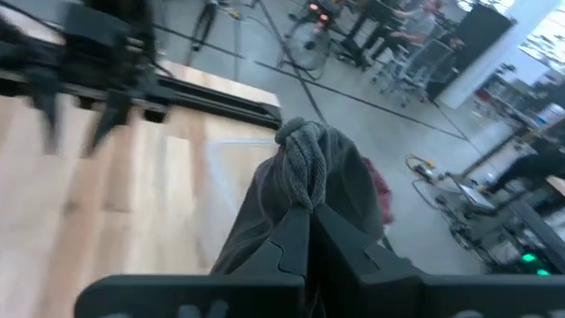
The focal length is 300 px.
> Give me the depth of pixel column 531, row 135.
104.7 in.
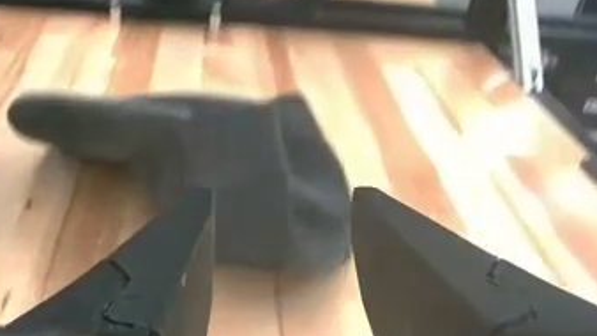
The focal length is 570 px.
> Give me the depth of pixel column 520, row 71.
23.7 in.
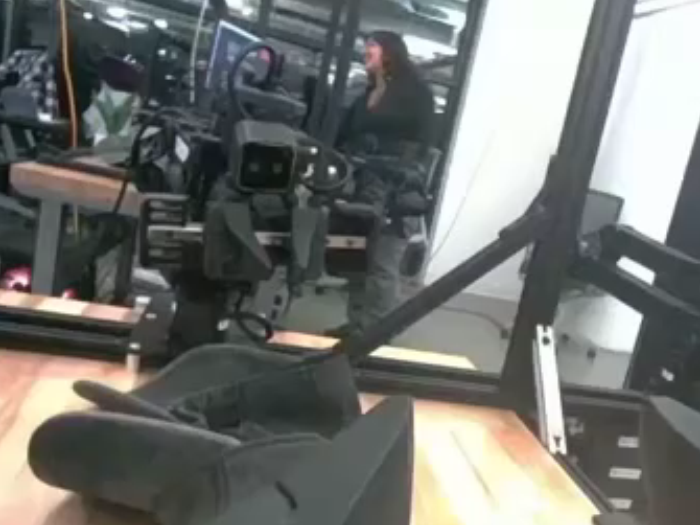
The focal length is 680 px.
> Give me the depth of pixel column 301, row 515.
2.6 in.
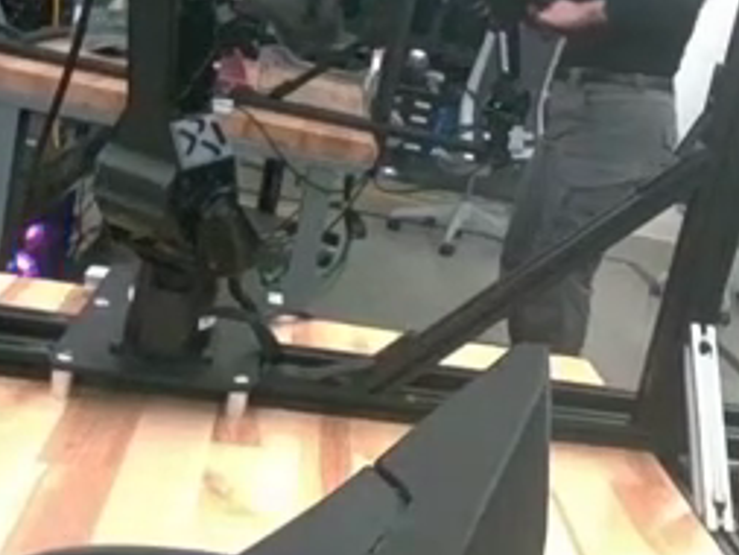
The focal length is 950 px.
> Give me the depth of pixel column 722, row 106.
24.8 in.
